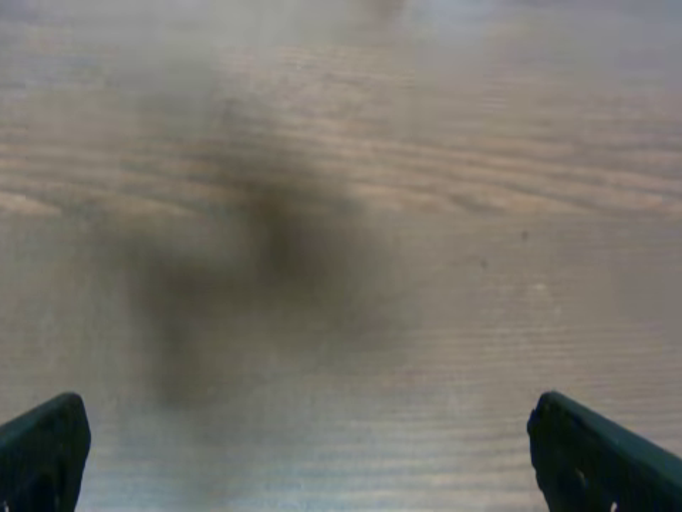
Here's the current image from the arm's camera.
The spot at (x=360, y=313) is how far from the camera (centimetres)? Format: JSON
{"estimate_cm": 27.4}
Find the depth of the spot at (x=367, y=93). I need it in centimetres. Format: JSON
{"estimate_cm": 33.3}
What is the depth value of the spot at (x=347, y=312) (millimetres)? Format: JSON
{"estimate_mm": 272}
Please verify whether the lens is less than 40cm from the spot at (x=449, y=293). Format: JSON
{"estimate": true}
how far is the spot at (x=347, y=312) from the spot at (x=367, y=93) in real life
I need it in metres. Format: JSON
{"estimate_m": 0.162}
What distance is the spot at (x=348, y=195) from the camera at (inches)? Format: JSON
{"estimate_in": 11.8}
